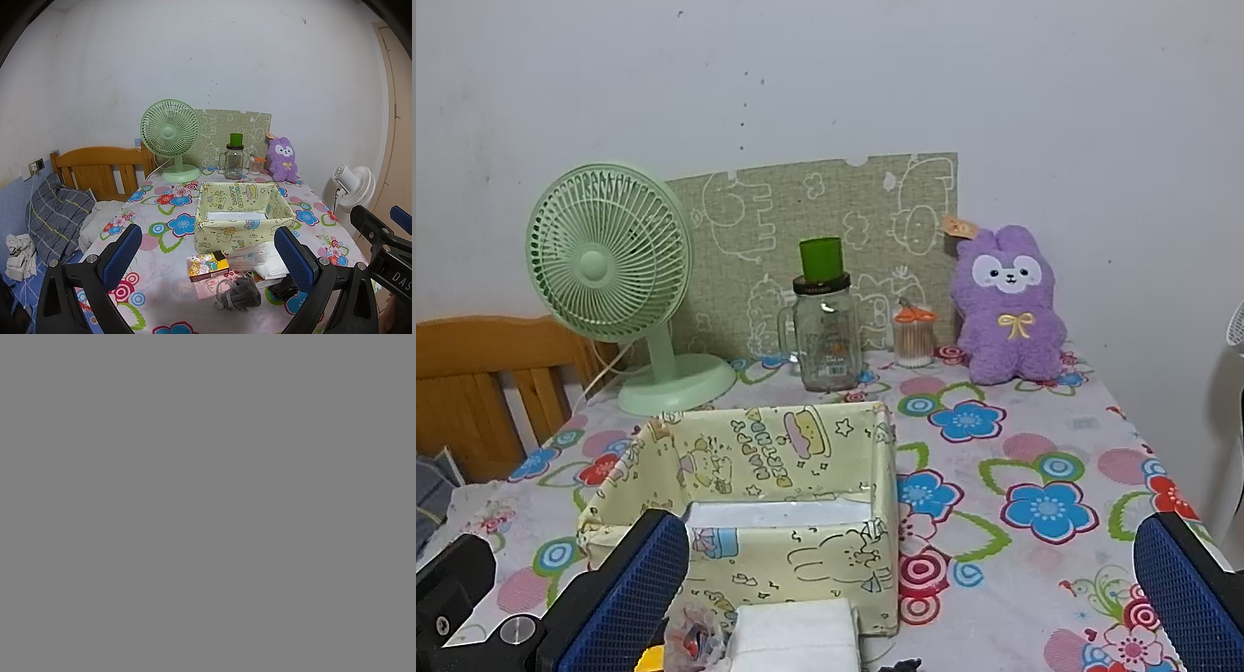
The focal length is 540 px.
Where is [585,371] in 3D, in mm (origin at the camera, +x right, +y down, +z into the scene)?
(-411, 54, 826)

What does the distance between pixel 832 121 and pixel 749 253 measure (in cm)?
22.4

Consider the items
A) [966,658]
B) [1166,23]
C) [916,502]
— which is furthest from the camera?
[1166,23]

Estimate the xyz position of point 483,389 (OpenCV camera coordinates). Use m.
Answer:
(-0.678, 0.093, 0.883)

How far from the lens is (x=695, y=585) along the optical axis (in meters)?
0.296

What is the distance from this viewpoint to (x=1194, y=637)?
0.216 ft

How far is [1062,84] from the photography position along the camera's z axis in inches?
25.14

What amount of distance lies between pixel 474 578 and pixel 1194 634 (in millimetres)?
179

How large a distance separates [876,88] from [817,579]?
2.044 feet

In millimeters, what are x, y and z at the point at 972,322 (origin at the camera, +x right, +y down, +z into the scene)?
(176, -17, 647)

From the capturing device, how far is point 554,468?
1.829 ft

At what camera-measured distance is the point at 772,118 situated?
0.708 metres

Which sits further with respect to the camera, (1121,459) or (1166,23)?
(1166,23)

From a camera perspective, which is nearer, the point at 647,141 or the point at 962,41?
the point at 962,41

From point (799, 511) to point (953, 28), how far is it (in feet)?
2.076

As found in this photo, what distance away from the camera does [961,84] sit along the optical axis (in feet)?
2.167

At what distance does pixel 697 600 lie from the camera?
0.989ft

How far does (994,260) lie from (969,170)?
14.1cm

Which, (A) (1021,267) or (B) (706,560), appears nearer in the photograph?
(B) (706,560)

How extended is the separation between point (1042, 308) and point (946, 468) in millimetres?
268

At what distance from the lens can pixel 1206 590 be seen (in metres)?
0.066

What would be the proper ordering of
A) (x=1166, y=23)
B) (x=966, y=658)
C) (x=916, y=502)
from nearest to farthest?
(x=966, y=658) < (x=916, y=502) < (x=1166, y=23)

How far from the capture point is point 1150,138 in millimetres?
642
